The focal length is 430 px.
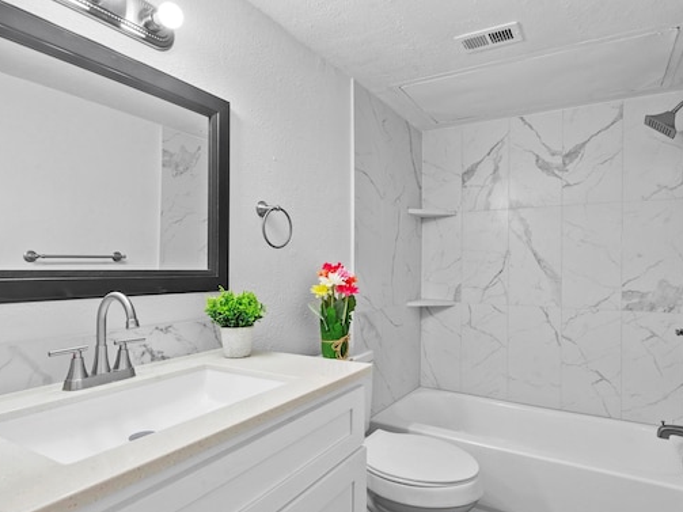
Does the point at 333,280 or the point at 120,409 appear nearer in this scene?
the point at 120,409

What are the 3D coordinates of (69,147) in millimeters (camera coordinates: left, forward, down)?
(685, 1125, -277)

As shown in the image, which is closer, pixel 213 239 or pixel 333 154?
pixel 213 239

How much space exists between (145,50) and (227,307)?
0.80 meters

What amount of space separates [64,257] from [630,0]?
79.6 inches

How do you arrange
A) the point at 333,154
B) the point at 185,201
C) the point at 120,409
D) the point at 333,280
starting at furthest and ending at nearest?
1. the point at 333,154
2. the point at 333,280
3. the point at 185,201
4. the point at 120,409

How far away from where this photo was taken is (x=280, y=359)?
4.60ft

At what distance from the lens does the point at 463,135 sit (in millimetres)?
2901

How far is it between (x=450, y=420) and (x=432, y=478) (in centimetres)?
124

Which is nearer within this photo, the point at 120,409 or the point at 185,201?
the point at 120,409

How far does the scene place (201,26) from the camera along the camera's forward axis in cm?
145

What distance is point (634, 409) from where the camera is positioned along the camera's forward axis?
2.33 m

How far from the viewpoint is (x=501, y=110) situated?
103 inches

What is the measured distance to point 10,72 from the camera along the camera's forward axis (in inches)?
40.0

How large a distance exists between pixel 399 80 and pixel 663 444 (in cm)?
237

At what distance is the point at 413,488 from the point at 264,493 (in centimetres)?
90

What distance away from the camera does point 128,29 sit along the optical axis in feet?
4.02

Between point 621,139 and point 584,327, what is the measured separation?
1.14m

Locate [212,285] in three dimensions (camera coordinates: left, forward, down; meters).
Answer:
(0.43, 1.46, 0.10)

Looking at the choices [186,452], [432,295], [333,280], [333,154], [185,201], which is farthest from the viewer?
[432,295]

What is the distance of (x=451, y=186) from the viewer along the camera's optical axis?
2960 mm

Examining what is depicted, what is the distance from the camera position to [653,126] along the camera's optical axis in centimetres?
199

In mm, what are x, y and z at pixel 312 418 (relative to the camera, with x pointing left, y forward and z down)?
(67, 1065, 400)
